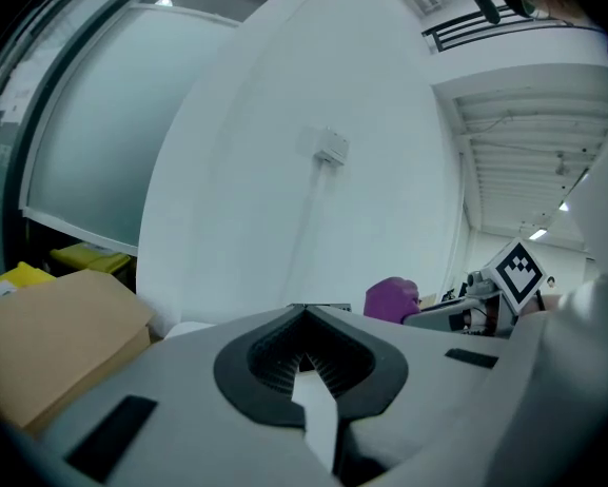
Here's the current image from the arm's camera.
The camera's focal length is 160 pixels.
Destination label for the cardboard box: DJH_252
Measure the spot @ (392, 299) to pixel (307, 317), straight line. [centimeters] Round it.
Answer:
16 centimeters
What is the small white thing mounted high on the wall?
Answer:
It is a white box-shaped fixture with a strip running down the wall below it.
Camera distance of pixel (344, 108), in centimeters? Round it.
Answer:
40 centimeters
What's the camera depth reading for pixel (214, 254), in centimeters? Round it.
Answer:
31 centimeters
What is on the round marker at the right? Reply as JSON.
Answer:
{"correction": "The marker is square, not round", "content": "a black and white pixel-like pattern"}
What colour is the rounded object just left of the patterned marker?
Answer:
Purple
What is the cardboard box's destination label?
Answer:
DJH_252
